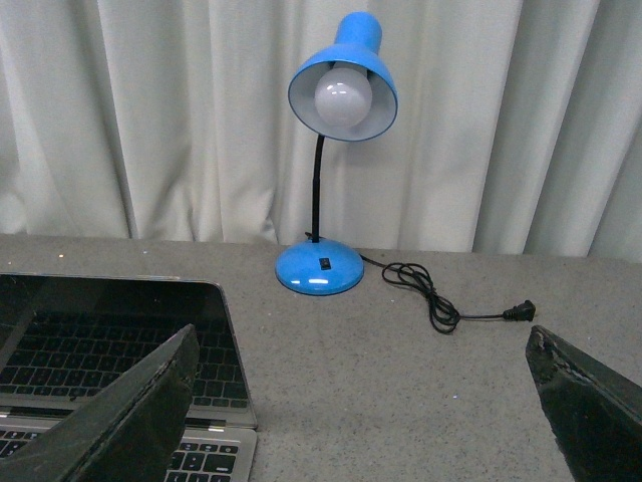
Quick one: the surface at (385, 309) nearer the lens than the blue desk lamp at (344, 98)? No.
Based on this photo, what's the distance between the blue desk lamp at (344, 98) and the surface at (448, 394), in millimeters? 330 mm.
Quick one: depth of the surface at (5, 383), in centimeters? 35.7 cm.
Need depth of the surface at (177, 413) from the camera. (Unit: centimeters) 8.7 cm.
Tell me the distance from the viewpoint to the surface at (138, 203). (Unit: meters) 0.685 m.
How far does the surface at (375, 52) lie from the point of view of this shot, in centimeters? 43.3 cm.
